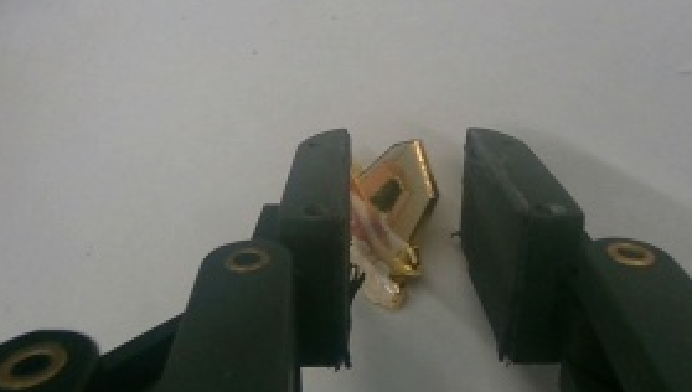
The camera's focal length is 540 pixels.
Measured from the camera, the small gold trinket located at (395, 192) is 4.2 inches away.
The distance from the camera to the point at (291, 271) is 2.8 inches.
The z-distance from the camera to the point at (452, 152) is 4.6 inches.
